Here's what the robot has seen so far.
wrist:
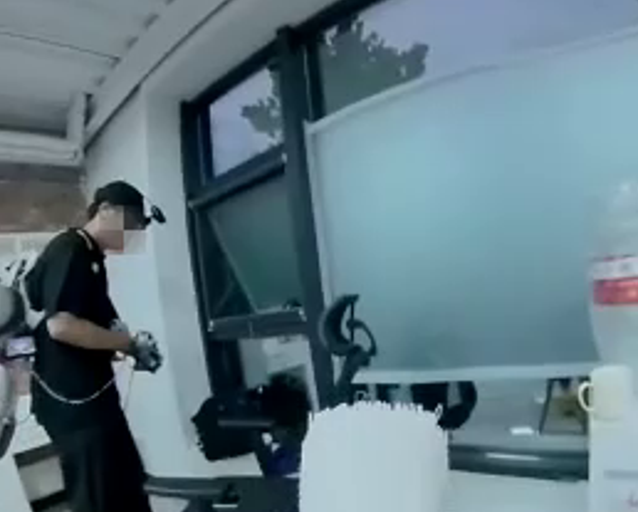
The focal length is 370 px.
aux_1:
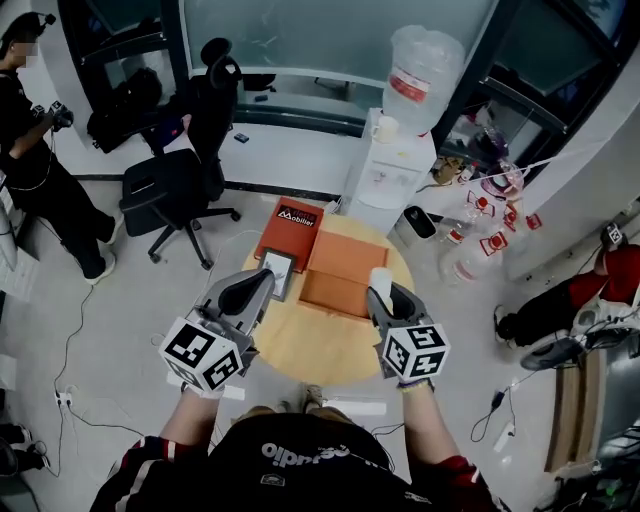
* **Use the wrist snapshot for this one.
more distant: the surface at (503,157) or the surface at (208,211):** The surface at (208,211)
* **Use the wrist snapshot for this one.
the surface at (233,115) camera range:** 225 cm
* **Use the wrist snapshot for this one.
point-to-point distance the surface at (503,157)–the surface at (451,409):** 106 cm
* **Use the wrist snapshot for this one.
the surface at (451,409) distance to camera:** 144 cm
